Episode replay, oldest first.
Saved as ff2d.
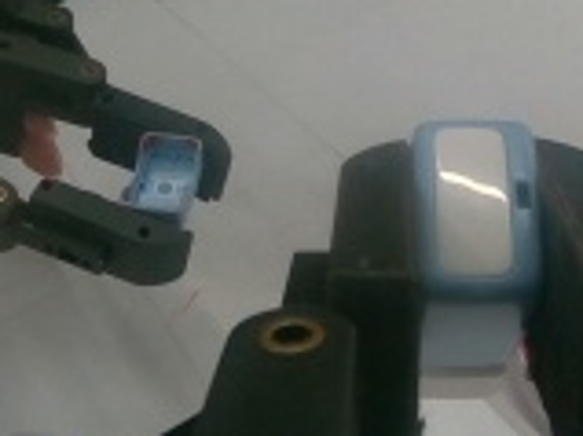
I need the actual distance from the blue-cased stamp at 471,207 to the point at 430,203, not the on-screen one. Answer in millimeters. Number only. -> 5
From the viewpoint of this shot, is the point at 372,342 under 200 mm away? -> yep
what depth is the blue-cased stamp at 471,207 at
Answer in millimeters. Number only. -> 90
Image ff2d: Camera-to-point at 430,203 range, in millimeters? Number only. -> 92
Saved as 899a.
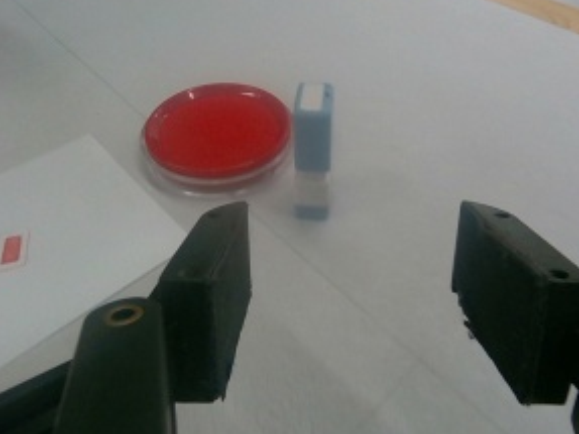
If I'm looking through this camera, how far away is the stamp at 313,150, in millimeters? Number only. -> 178
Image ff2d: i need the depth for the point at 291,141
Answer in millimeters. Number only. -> 340
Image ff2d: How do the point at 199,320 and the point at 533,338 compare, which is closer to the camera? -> point at 533,338
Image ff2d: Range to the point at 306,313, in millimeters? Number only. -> 74
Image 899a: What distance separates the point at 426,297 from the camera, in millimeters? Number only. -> 178
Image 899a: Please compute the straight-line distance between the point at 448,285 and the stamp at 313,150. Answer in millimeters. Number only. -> 80
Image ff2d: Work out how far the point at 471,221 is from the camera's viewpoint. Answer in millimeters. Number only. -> 90
